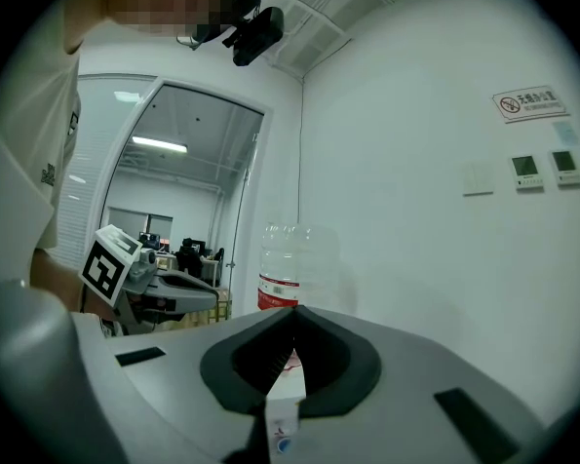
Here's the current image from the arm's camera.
Q: what's the real distance the point at <274, 166> to the bottle near <291, 268>
Measure in m. Number only.
A: 0.88
Q: what is distance of the bottle near <291, 268> to the camera
Measure in m. Number only.
A: 0.35
Q: Distance of the point at <285, 253> from the lens, in m? Number only.
A: 0.36
Q: More than 8 meters between the camera and the point at <187, 190>?
A: No
Q: I'd like to know the distance between the point at <168, 152> and the point at <208, 205>. Measure in m. Number only.
A: 1.69
Q: is the point at <274, 166> nearer to camera compared to the point at <208, 205>
A: Yes
Q: how far away is the point at <285, 253> from the point at <222, 119>
Measure in m. Number only.
A: 3.15
Q: the depth at the point at <168, 152>, in m? Number only.
A: 2.64
